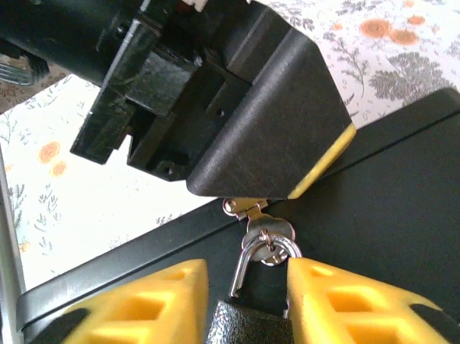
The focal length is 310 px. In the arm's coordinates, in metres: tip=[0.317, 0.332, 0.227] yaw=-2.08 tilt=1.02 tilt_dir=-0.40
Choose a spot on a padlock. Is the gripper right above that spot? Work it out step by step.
Padlock: at (237, 324)
Spot straight below the gripper: (262, 291)
Error right in the image ≈ -0.007 m
Error up in the image ≈ -0.013 m
Image right, in the arm's axes = (cos(yaw), sin(yaw)) = (cos(-2.08), sin(-2.08)) = (-0.487, -0.873)
Image up, in the arm's axes = (-sin(yaw), cos(yaw)) = (0.873, -0.487)
Move = error right × image right + error up × image up = -0.007 × (-0.487, -0.873) + (-0.013) × (0.873, -0.487) = (-0.008, 0.012) m
Goal = tip + move = (0.317, 0.332) + (-0.008, 0.012) = (0.309, 0.344) m
Length of the move = √((-0.008)² + 0.012²) = 0.014 m
Lined up (within 0.02 m)? 0.014 < 0.02, so yes
